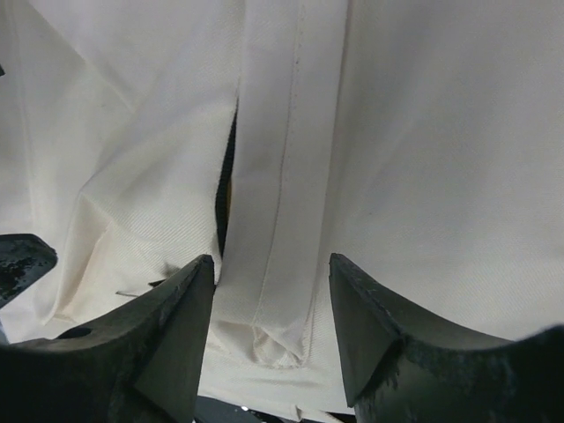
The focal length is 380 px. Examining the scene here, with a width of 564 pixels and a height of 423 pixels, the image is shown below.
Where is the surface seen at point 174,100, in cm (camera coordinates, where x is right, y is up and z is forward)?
(-4.2, 4.3, 14.8)

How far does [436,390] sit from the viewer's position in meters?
0.05

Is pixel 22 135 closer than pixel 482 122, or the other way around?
pixel 482 122

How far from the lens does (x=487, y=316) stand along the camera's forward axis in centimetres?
17.1

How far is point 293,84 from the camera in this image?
141 millimetres

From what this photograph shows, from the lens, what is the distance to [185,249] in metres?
0.16

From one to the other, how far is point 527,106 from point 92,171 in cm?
20.4

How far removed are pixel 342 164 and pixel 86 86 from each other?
13.5 cm

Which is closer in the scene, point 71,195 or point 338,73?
point 338,73

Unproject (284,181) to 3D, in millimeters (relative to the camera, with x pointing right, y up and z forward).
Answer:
(1, 11, 149)

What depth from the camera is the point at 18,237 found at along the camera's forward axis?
0.09 metres

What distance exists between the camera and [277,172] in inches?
5.81

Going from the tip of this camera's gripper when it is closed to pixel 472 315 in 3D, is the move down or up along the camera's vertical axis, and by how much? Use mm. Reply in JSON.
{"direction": "down", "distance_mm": 27}

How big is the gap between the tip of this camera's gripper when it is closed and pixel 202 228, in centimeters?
3.0

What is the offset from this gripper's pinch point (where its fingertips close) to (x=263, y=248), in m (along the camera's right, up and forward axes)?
(-0.003, 0.005, 0.006)

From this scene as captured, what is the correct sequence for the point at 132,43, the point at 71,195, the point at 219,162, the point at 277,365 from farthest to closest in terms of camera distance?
the point at 71,195 > the point at 277,365 > the point at 132,43 > the point at 219,162

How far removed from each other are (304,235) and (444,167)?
2.42 inches

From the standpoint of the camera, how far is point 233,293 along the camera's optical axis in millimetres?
160

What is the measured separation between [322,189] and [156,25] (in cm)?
9.6

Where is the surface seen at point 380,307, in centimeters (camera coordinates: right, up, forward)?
(2.3, -2.3, 9.0)

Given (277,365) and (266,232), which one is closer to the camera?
(266,232)

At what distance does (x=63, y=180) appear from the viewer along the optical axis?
0.21 m

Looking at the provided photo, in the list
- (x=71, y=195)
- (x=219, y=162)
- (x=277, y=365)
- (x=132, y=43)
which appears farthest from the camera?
(x=71, y=195)

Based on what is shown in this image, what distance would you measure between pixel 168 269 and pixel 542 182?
0.529 ft

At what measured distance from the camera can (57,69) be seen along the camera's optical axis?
193mm

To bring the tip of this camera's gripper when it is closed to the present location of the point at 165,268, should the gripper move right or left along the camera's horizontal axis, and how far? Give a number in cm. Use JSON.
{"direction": "left", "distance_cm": 5.0}

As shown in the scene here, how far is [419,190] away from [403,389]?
0.352 ft
